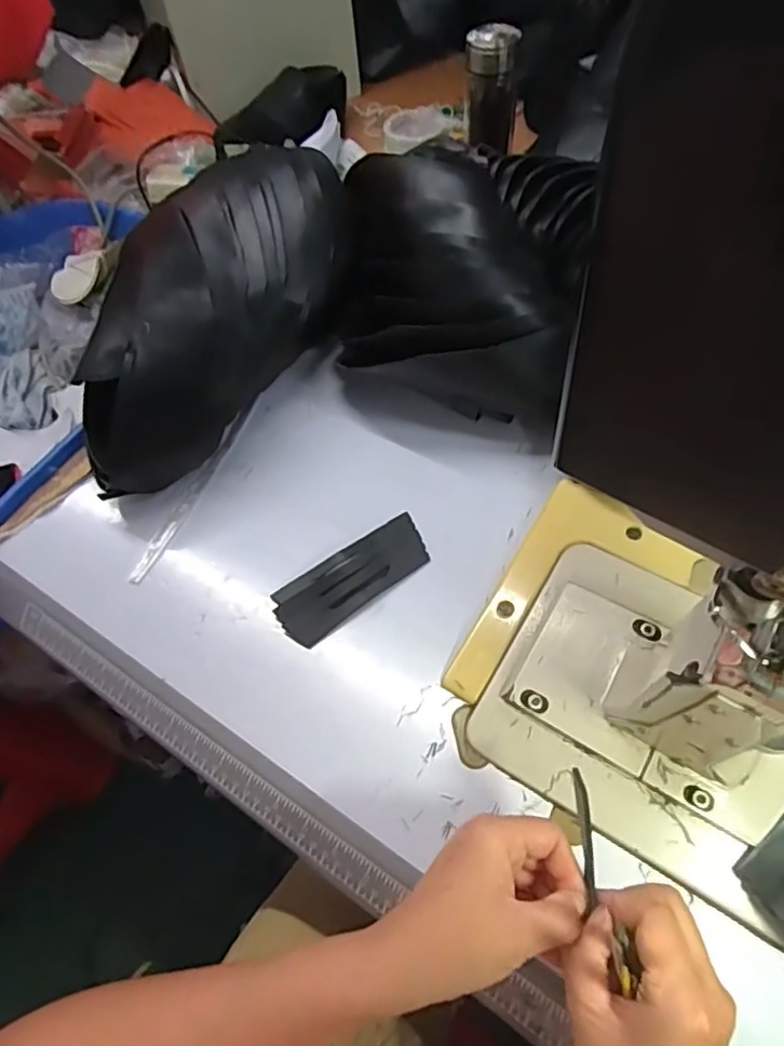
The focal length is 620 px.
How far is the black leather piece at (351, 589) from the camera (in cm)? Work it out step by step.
Edges: (281, 627), (420, 538)
Physical span ≈ 13.5 cm
Apparent span = √((420 − 281)² + (627 − 538)²) = 165 px
Depth = focal length × physical span / apparent span = 620 × 13.5 / 165 = 50.7 cm
